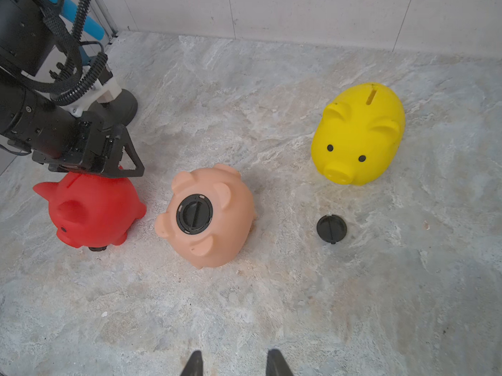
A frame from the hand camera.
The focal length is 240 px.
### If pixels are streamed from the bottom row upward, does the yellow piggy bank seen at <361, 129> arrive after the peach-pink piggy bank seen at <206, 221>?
yes

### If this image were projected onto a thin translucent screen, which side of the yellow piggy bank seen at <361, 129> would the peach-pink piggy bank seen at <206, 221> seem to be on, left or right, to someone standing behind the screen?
right

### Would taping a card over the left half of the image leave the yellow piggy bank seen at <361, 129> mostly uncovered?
yes

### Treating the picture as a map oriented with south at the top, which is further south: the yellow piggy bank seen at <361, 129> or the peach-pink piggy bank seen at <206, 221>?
the yellow piggy bank

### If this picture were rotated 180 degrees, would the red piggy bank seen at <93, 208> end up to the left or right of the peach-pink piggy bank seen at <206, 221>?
right

